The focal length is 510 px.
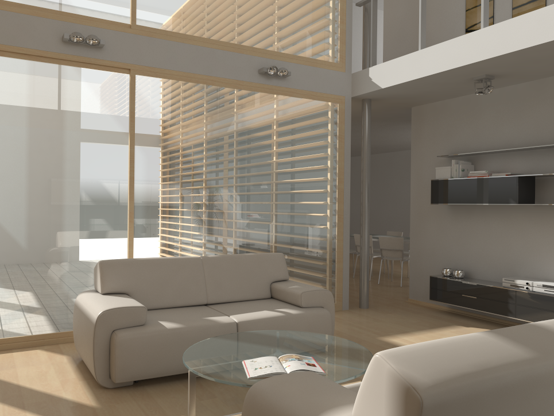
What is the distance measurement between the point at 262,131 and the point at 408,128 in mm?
4020

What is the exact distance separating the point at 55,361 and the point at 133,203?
1613mm

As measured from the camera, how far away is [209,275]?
457 cm

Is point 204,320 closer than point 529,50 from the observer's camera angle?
Yes

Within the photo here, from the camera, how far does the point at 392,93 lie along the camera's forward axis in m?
6.21

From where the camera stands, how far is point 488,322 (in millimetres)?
5822

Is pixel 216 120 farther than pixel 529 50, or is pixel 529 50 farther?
pixel 216 120

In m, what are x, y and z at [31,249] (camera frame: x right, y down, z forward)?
(-2.23, 0.38, 4.66)

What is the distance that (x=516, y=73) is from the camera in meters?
5.22

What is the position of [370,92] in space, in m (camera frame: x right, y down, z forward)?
(1.14, -1.40, 6.16)

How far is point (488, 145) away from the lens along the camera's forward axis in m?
5.98

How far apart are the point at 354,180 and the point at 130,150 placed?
384 inches

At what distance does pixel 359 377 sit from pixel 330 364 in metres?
0.18

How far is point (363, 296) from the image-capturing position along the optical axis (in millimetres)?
6539

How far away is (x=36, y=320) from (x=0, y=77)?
220 cm

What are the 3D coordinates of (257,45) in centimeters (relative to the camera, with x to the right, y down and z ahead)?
(-22, -185, 578)

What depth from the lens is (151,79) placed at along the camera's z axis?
17.0 feet

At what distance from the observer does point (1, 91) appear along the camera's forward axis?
4.53 metres

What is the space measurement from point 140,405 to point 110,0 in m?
3.78

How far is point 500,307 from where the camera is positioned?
5.49 meters

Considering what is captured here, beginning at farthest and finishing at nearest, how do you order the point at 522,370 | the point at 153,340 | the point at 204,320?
the point at 204,320 → the point at 153,340 → the point at 522,370

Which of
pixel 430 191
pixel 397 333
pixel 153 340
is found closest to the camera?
pixel 153 340

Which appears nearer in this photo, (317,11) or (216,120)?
(216,120)
